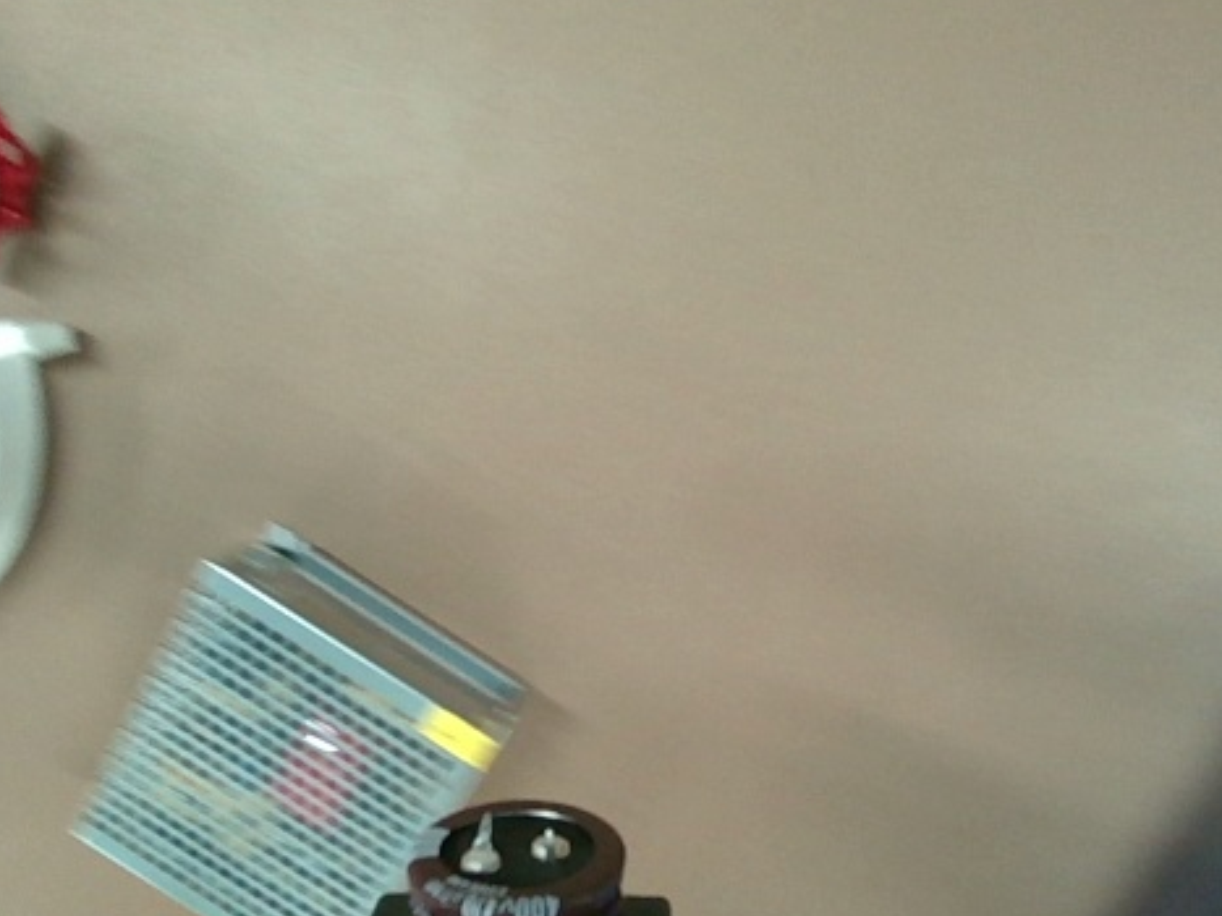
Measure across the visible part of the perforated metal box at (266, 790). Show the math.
True size ≈ 12.2 cm
Edge pixels: (192, 909), (389, 597)
Size in the image = sqrt((389 - 192)^2 + (909 - 597)^2) = 369 px
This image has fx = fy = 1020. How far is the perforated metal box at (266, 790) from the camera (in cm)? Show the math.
Depth = focal length * true size / size in the image = 1020 * 12.2 / 369 = 33.7 cm
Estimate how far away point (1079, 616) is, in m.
0.30
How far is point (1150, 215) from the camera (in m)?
0.27
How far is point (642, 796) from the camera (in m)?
0.34
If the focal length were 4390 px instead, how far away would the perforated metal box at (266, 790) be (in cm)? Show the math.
Depth = focal length * true size / size in the image = 4390 * 12.2 / 369 = 145.1 cm
